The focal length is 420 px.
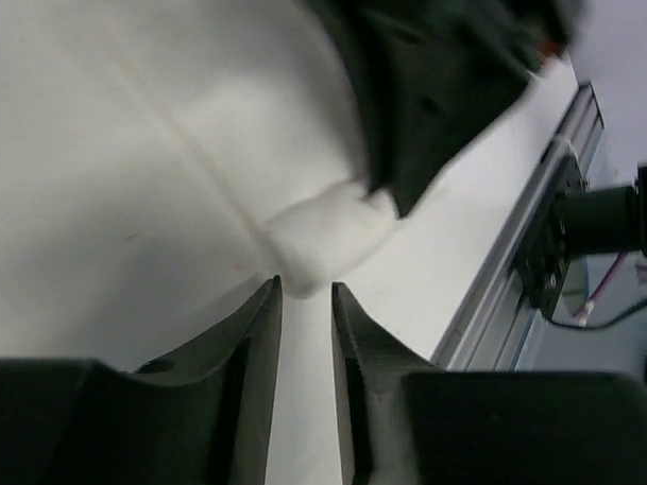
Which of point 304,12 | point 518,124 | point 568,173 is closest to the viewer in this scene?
point 304,12

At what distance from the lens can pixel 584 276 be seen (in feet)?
1.49

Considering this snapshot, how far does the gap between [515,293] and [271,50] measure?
26.6 centimetres

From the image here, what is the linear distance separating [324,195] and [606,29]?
54.2 centimetres

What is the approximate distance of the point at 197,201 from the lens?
15.8 centimetres

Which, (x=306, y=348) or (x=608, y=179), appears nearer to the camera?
(x=306, y=348)

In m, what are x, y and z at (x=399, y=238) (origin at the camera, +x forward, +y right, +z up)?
(0.241, 0.044, 0.002)

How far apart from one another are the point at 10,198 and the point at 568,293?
447 millimetres

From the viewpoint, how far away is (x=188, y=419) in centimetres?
5.3

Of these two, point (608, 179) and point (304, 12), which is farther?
point (608, 179)

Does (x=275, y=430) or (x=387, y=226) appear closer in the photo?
(x=275, y=430)

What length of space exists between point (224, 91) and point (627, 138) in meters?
0.63

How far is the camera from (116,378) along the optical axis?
0.131 feet

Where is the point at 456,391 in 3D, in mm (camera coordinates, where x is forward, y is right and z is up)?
(33, 10, -12)

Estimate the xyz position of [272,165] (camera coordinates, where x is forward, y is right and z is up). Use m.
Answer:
(0.183, -0.023, 0.034)

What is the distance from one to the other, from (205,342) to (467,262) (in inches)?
9.44

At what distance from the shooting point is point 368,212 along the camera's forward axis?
0.634 ft

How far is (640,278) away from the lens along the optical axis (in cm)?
63.5

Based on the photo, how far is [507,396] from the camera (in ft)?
0.11

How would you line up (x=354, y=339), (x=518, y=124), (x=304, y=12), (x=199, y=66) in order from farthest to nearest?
(x=518, y=124), (x=304, y=12), (x=199, y=66), (x=354, y=339)

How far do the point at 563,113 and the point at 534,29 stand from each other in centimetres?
42.1

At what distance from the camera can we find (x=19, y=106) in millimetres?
122

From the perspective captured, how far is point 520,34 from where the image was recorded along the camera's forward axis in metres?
0.13
